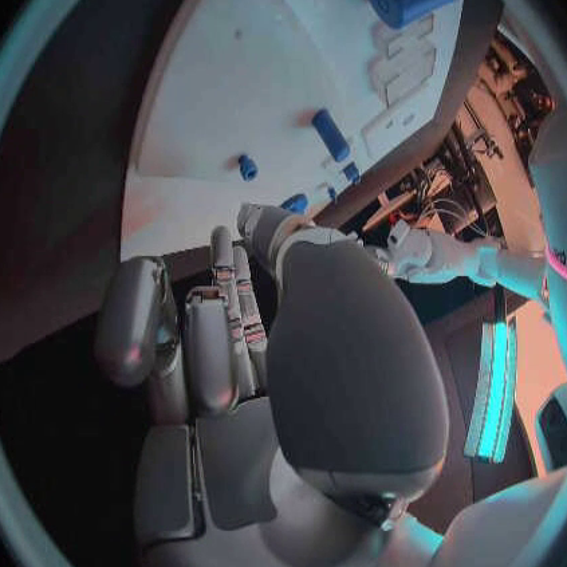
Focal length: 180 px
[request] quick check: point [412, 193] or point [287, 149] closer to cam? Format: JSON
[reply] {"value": "point [287, 149]"}
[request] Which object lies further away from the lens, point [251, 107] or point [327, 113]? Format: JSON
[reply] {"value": "point [327, 113]"}
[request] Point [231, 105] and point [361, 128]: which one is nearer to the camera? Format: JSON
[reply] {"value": "point [231, 105]"}
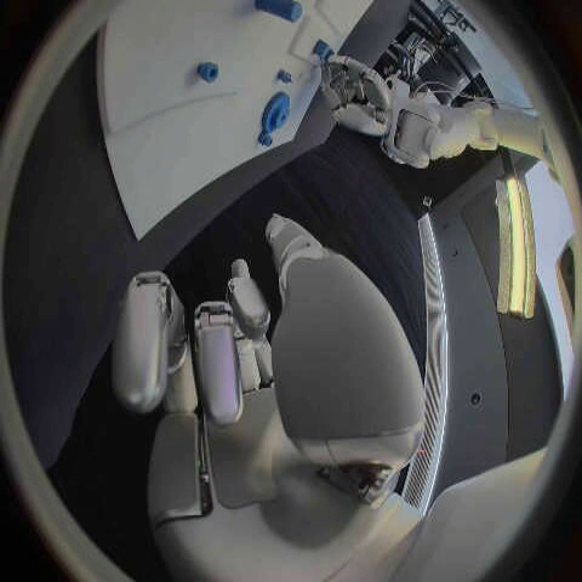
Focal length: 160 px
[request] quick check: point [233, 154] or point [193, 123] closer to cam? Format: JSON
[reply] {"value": "point [193, 123]"}
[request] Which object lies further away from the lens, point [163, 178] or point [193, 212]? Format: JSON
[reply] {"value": "point [193, 212]"}
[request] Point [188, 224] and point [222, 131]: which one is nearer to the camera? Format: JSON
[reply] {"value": "point [222, 131]"}
